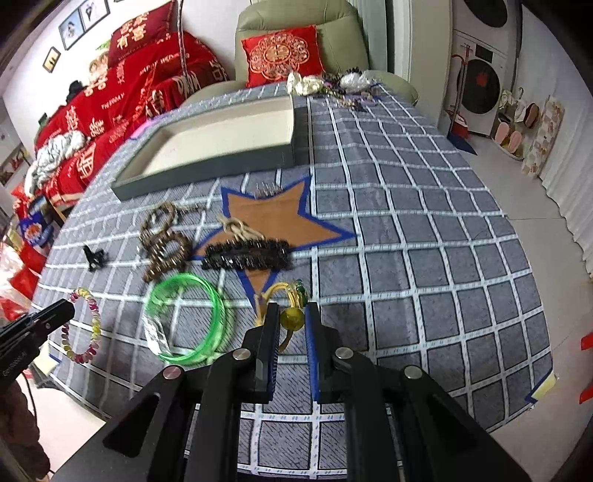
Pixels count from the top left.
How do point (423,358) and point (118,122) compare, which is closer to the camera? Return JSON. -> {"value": "point (423,358)"}
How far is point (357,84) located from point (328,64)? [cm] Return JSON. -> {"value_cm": 79.0}
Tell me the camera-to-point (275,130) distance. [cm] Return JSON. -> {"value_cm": 32.3}
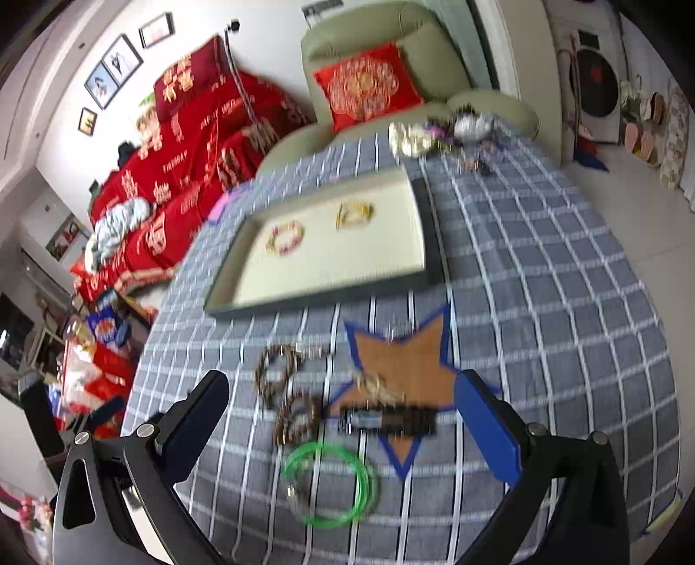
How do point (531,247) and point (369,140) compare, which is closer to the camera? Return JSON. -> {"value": "point (531,247)"}
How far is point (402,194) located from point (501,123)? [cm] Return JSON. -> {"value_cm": 32.6}
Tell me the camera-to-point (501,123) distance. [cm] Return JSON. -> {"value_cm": 39.1}
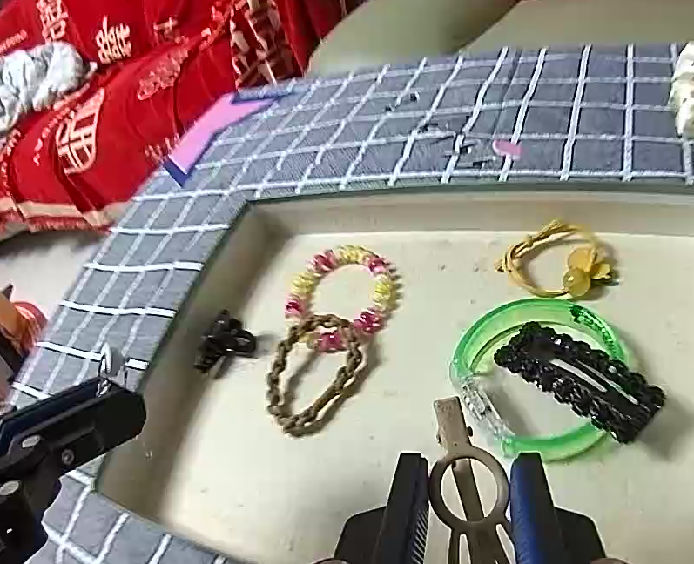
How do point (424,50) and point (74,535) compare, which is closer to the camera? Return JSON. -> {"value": "point (74,535)"}
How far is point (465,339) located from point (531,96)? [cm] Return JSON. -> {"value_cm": 24.2}
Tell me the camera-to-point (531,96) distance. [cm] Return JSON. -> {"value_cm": 38.1}
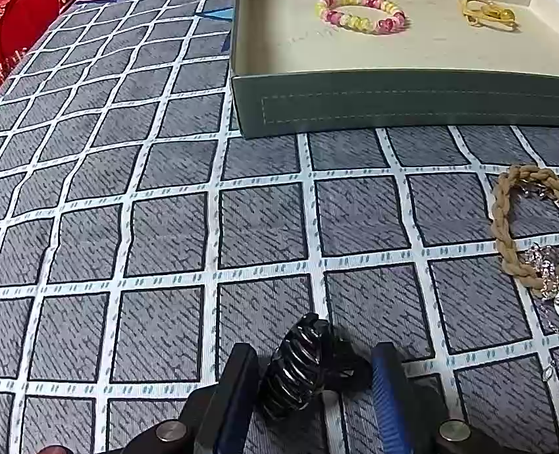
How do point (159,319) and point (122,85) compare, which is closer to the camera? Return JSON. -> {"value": "point (159,319)"}
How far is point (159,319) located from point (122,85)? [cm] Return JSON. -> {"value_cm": 17.6}
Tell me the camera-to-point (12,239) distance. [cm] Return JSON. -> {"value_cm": 17.1}
